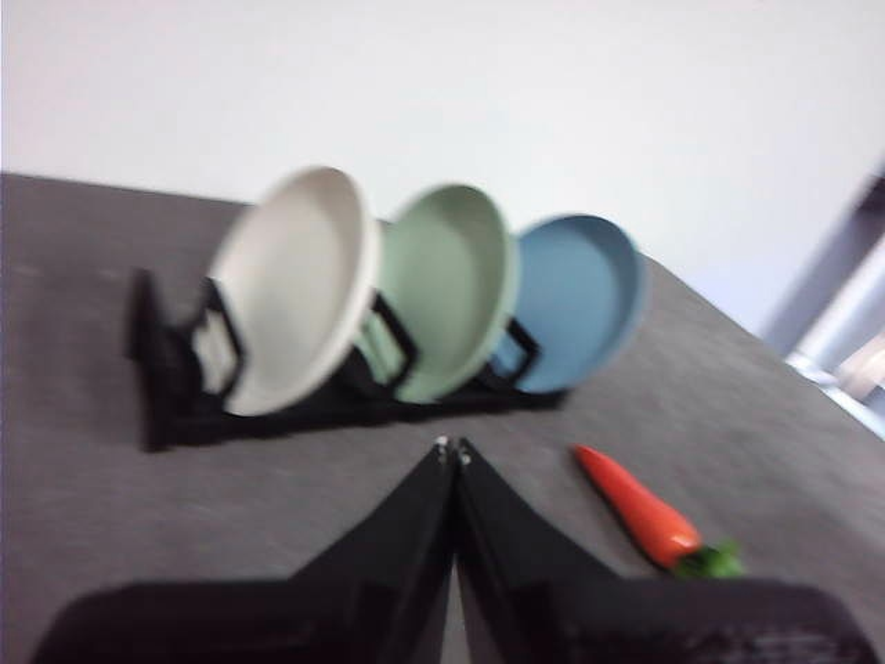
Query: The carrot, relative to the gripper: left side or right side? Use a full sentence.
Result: The lateral correction needed for the carrot is to the right.
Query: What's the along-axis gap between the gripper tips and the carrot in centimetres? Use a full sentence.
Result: The carrot lies ahead of the gripper tips, along the gripper axis, by 30.2 centimetres.
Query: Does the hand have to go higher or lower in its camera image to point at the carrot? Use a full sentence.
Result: To aim directly at the carrot, the end effector must shift, in its own camera frame, down.
